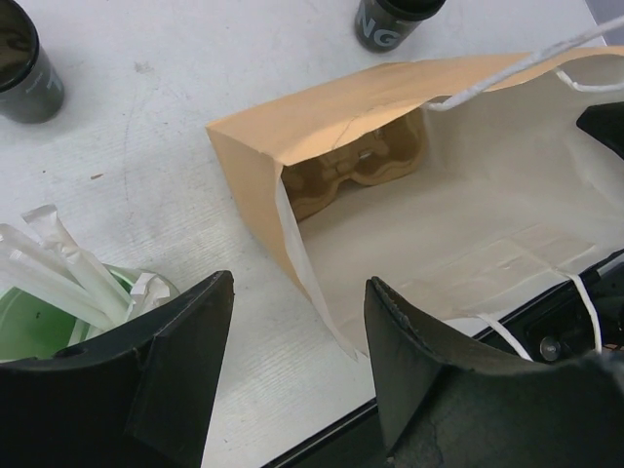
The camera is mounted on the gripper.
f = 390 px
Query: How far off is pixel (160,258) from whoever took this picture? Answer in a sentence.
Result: From the lens, pixel (160,258) is about 397 millimetres away.
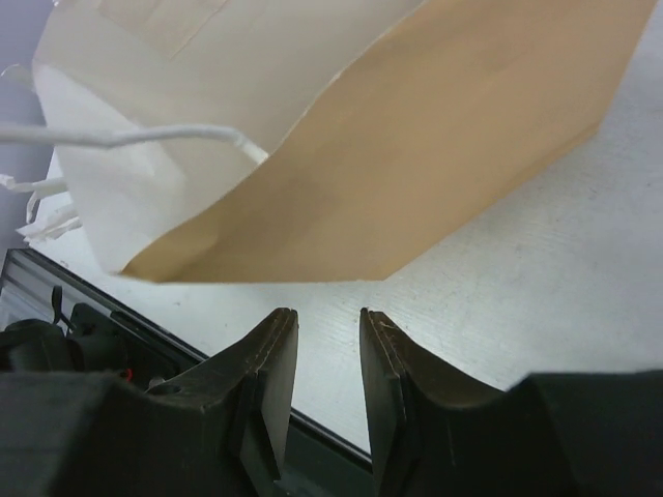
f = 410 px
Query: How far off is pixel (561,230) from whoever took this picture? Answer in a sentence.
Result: From the lens, pixel (561,230) is about 313 millimetres away.
